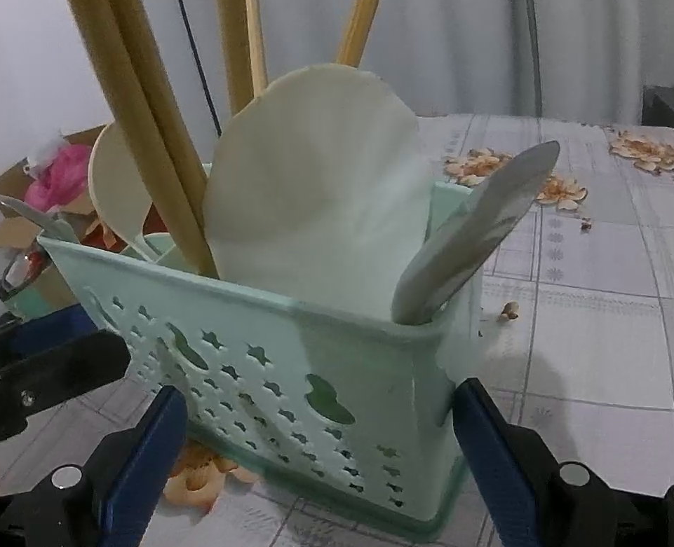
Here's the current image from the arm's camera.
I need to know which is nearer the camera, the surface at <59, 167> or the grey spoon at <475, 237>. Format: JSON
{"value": "grey spoon at <475, 237>"}
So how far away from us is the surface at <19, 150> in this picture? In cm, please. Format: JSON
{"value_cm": 117.6}
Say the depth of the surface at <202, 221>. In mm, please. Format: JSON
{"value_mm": 100}
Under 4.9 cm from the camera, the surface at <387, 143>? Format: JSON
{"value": false}
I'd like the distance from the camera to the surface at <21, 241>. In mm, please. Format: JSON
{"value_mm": 950}
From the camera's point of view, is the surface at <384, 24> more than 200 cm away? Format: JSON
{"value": false}
